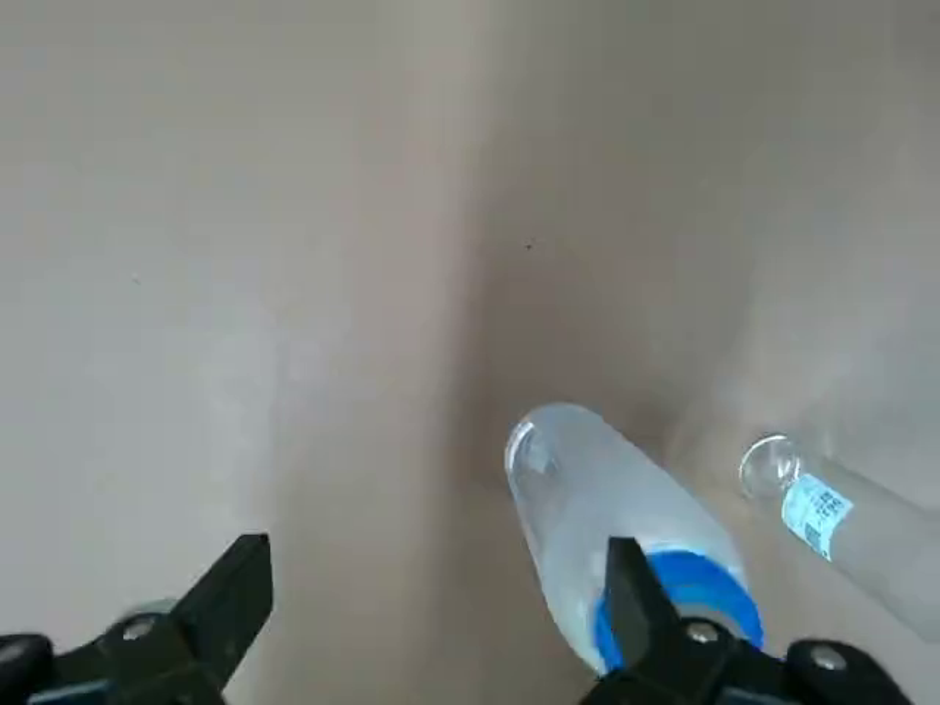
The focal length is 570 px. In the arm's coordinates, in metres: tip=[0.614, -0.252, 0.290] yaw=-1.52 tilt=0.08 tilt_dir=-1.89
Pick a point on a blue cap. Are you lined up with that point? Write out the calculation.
Blue cap: at (691, 576)
Where the gripper would land: (441, 369)
Offset right in the picture ≈ 0.095 m
Offset up in the picture ≈ -0.042 m
Picture right, in the arm's axes = (cos(yaw), sin(yaw)) = (cos(-1.52), sin(-1.52)) = (0.051, -0.999)
Picture up, in the arm's axes = (-sin(yaw), cos(yaw)) = (0.999, 0.051)
Move = offset right × picture right + offset up × picture up = 0.095 × (0.051, -0.999) + (-0.042) × (0.999, 0.051) = (-0.037, -0.097) m
Goal = tip + move = (0.614, -0.252) + (-0.037, -0.097) = (0.577, -0.349) m
Distance to move = √((-0.037)² + (-0.097)²) = 0.104 m
Lined up (within 0.02 m)? 0.104 ≥ 0.02, so no
